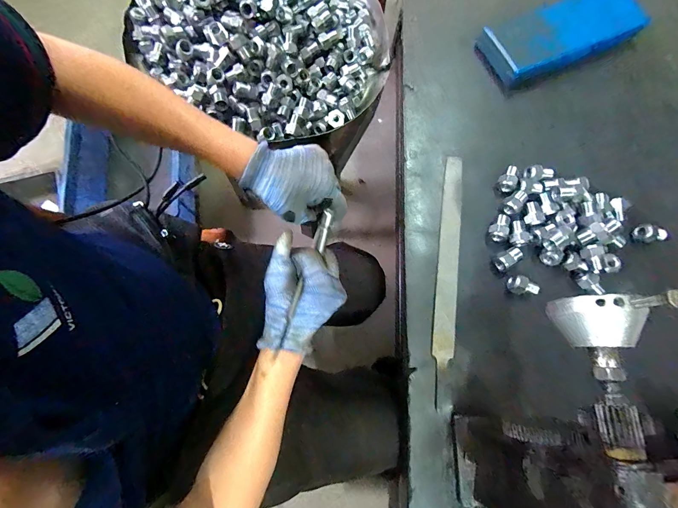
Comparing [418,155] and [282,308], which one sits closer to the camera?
[282,308]

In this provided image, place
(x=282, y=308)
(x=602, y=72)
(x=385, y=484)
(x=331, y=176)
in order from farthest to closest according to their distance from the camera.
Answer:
(x=385, y=484) > (x=602, y=72) > (x=331, y=176) > (x=282, y=308)

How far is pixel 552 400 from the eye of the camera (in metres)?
0.327

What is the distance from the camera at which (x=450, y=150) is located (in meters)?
0.432

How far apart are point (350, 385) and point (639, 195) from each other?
45.8 centimetres

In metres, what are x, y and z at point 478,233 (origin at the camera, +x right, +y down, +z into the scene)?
(0.172, -0.026, 0.401)

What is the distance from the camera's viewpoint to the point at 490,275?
0.391 meters

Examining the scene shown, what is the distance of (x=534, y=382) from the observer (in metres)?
0.340

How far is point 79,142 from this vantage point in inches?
35.96

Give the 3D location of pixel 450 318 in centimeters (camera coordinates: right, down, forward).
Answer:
(12.7, 7.4, 36.7)

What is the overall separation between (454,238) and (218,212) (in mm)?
784

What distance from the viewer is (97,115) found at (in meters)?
0.298

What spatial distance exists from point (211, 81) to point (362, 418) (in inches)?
18.50

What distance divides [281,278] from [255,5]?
0.388 metres

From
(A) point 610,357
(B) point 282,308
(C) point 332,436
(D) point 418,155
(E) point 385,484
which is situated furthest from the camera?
(E) point 385,484

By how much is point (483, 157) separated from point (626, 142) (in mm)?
212

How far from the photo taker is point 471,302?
0.386 metres

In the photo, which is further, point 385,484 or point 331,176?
point 385,484

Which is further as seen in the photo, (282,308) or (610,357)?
(282,308)

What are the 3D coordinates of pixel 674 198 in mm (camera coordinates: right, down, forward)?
(450, -75, 434)

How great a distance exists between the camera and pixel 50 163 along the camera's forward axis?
40.95 inches

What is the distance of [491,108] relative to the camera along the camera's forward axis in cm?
45.2

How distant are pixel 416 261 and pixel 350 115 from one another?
0.763 ft
